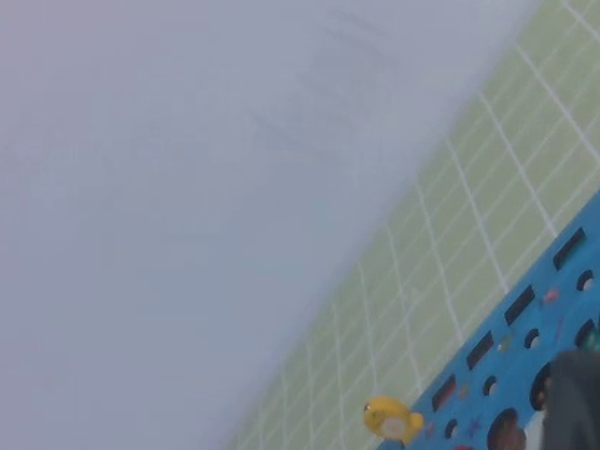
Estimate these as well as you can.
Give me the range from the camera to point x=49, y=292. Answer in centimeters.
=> 83.4 cm.
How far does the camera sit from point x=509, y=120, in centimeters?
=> 70.7 cm.
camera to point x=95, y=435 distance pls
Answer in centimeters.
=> 89.0 cm.
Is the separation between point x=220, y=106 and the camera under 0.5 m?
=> No.
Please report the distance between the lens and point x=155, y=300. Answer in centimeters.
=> 84.7 cm.
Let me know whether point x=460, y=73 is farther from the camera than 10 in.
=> Yes.
